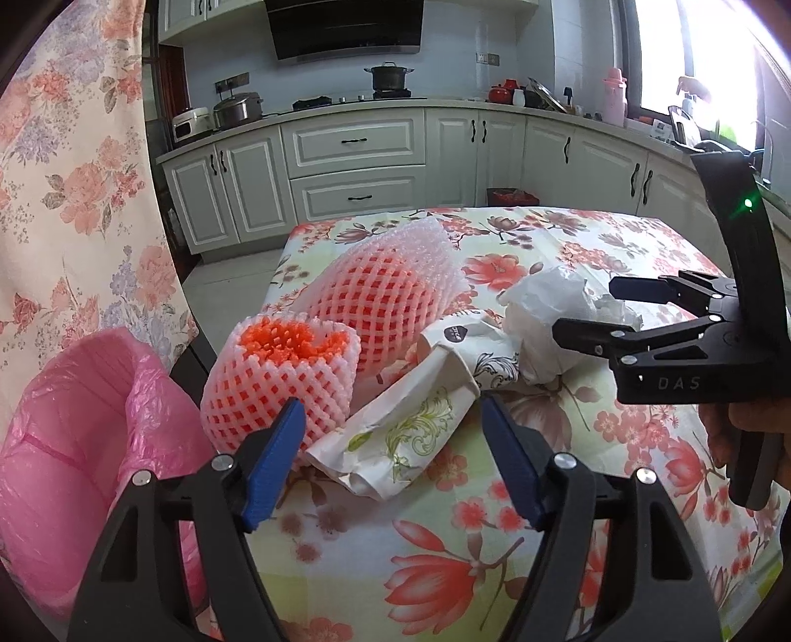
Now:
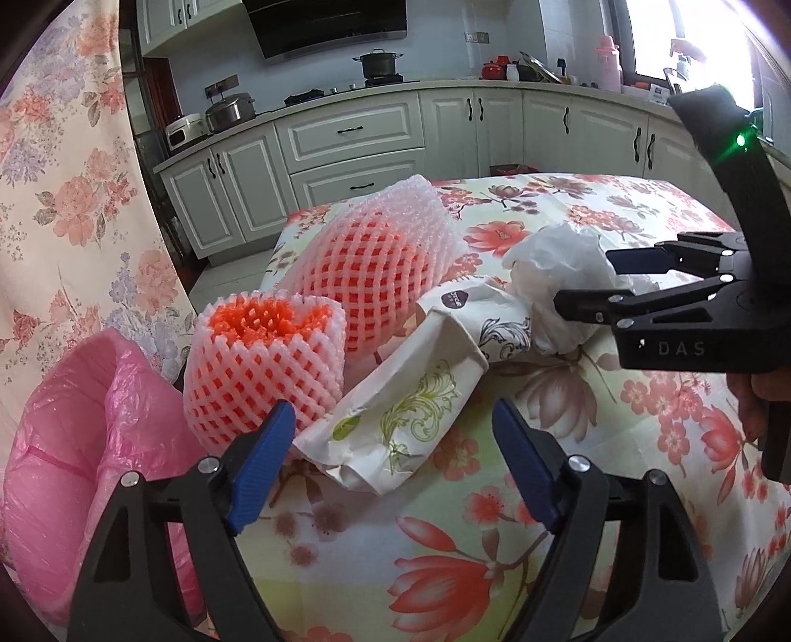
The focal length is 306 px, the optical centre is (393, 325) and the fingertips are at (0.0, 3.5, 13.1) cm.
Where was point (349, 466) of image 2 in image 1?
[358, 474]
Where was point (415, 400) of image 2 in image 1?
[417, 420]
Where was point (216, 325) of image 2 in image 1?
[249, 344]
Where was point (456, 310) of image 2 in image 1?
[456, 344]
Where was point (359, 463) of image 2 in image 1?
[366, 472]
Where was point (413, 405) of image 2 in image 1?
[414, 424]
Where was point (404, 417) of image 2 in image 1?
[407, 434]
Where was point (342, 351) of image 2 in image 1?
[354, 373]
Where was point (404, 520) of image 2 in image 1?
[400, 523]
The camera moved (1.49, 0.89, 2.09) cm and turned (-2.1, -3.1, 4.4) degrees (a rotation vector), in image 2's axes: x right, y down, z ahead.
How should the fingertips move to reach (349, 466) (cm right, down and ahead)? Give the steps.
Same point in image 1: (358, 474)
Lens distortion: small
Corrected for the turn = (358, 474) rotated by (2.1, 3.1, -4.4) degrees = (386, 461)
Disparity in x = 386 - 349 = 37 px
Pixels from centre = 386 - 393 = -7 px
Depth = (focal length * move right - pixels from centre * move ahead) / disparity = (306 * 1.49 - (-7) * 2.09) / 37 = (455.94 - (-14.63)) / 37 = 470.57 / 37 = 12.7 cm
Right of the camera ~ -2.0 cm
Down from the camera ~ 6.4 cm
From the fingertips = (right, down, depth) - fingertips = (-2.0, 6.4, 12.7) - (0.0, 3.5, 13.1) = (-2.0, 2.9, -0.4) cm
Would closing now pinch that exact spot? no
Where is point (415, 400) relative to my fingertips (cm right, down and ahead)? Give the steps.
Same point in image 1: (417, 420)
Lens distortion: small
Corrected for the turn = (417, 420) rotated by (2.1, 3.1, -4.4) degrees = (440, 406)
Disparity in x = 440 - 415 = 25 px
Pixels from centre = 440 - 393 = 47 px
Depth = (focal length * move right - pixels from centre * move ahead) / disparity = (306 * 1.49 - 47 * 2.09) / 25 = (455.94 - 98.23) / 25 = 357.71 / 25 = 14.3 cm
Right of the camera = (x - centre x) * depth / focal length = (415 - 393) * 14.3 / 306 = 1.0 cm
Down from the camera = (y - centre y) * depth / focal length = (400 - 325) * 14.3 / 306 = 3.5 cm
From the fingertips = (right, down, depth) - fingertips = (1.0, 3.5, 14.3) - (0.0, 3.5, 13.1) = (1.0, 0.0, 1.2) cm
Would closing now pinch that exact spot? maybe
